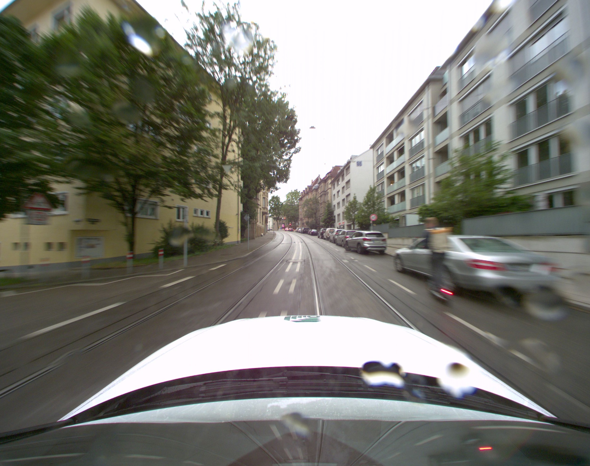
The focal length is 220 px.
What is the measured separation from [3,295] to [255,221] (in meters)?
32.7

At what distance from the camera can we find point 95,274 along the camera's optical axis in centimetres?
985

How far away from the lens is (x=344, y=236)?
20757 millimetres

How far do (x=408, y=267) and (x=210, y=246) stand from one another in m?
16.0

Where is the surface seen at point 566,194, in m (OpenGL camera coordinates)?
(14.54, 1.99, -11.99)

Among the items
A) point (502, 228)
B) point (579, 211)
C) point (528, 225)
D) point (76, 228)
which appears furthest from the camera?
point (76, 228)

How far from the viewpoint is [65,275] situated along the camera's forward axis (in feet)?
34.2

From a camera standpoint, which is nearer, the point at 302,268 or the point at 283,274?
the point at 283,274

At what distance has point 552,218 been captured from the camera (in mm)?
7137

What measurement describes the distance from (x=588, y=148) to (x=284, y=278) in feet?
45.9

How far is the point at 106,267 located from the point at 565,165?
76.9 ft

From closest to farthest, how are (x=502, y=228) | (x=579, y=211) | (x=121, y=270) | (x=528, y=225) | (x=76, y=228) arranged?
(x=579, y=211)
(x=528, y=225)
(x=502, y=228)
(x=121, y=270)
(x=76, y=228)

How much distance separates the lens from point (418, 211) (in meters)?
14.9

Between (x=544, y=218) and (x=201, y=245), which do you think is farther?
(x=201, y=245)

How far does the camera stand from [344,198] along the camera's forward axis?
167 feet

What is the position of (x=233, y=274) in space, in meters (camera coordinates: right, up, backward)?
(-2.45, -1.55, -8.18)

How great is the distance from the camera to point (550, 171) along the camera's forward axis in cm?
1100

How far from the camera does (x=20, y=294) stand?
22.4 ft

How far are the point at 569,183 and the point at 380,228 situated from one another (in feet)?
42.4

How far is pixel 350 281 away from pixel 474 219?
310 inches

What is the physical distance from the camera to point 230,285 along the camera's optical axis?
6483 mm

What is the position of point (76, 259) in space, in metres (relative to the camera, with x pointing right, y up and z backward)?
(-13.06, -1.63, -12.95)

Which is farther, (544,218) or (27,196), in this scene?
(27,196)
